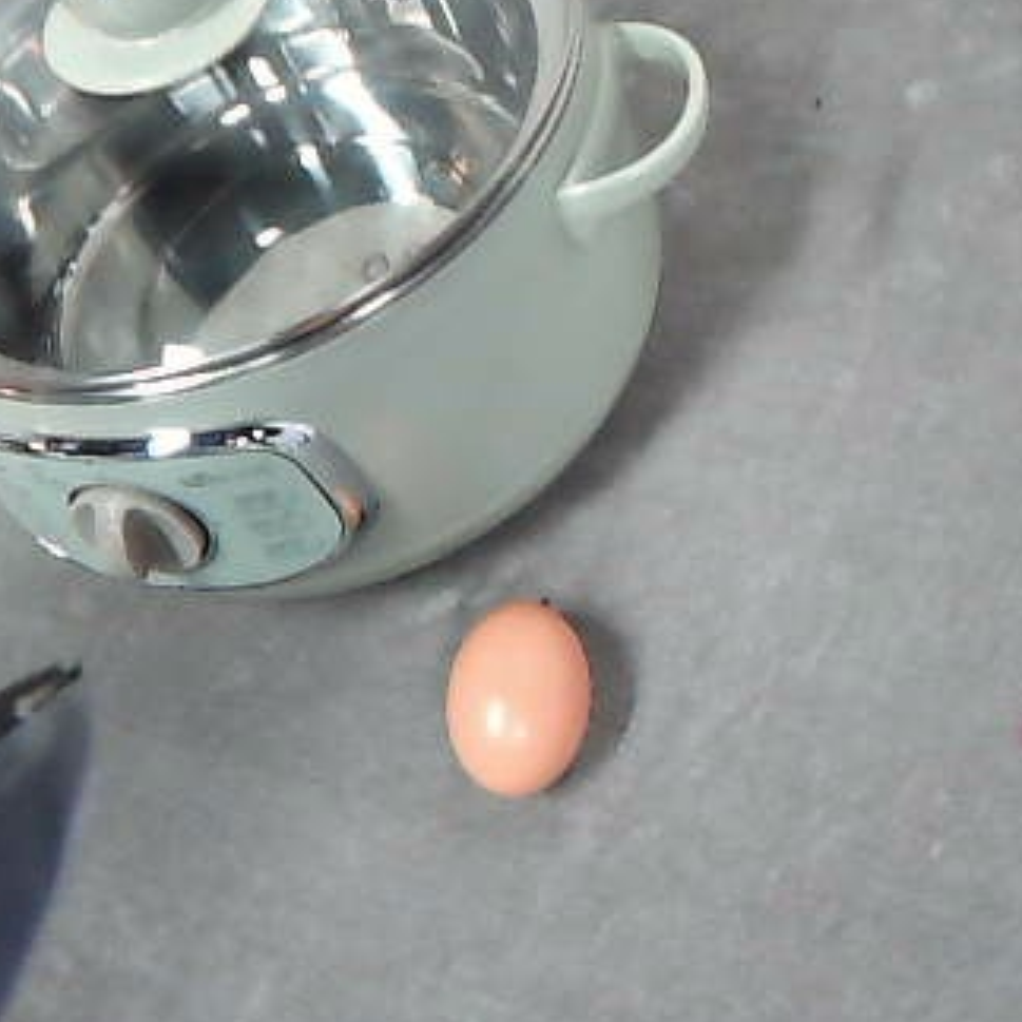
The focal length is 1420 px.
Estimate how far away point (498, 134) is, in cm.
48.8
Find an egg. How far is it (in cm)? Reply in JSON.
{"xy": [520, 662], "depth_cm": 41.5}
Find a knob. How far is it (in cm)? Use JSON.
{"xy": [128, 529], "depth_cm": 39.7}
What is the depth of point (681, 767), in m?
0.427
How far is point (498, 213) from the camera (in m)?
0.387
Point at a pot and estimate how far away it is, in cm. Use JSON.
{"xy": [248, 213], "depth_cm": 53.5}
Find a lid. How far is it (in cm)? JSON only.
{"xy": [213, 109], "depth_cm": 50.8}
